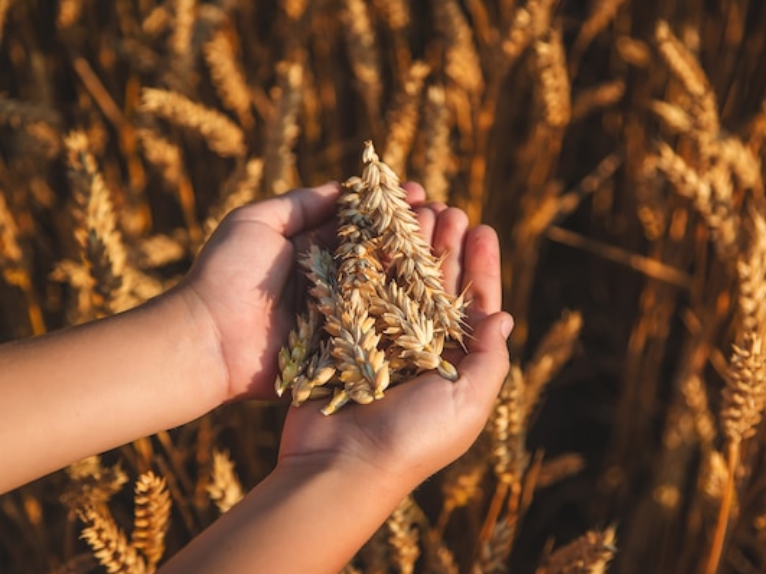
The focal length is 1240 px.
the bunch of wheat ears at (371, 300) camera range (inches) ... 18.4
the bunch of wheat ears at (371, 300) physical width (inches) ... 2.3
